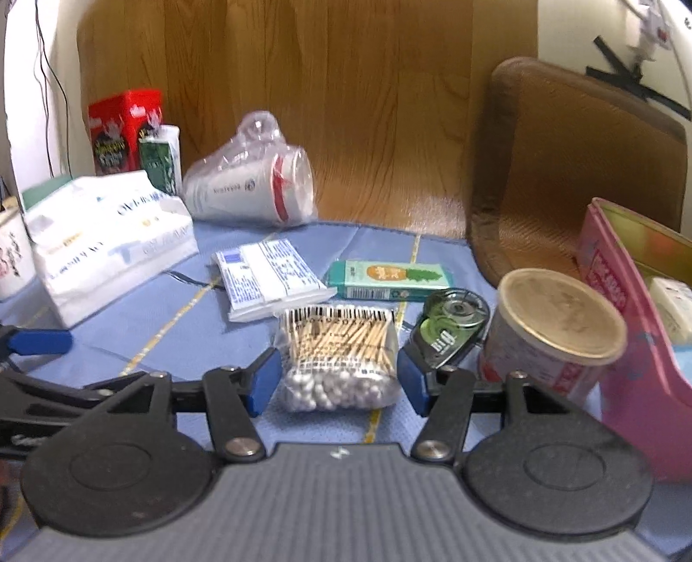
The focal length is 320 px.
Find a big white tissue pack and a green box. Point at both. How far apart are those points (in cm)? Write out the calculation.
Big white tissue pack: at (102, 234), depth ≈ 21.0 cm
Green box: at (354, 278), depth ≈ 24.4 cm
Gap across the image ≈ 20.8 cm
Depth gap = 24.4 − 21.0 = 3.4 cm
Distance = √(gap across the image² + depth gap²) = √(20.8² + 3.4²) = 21.1 cm
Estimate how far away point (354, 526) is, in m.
0.038
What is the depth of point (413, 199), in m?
0.383
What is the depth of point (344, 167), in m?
0.400
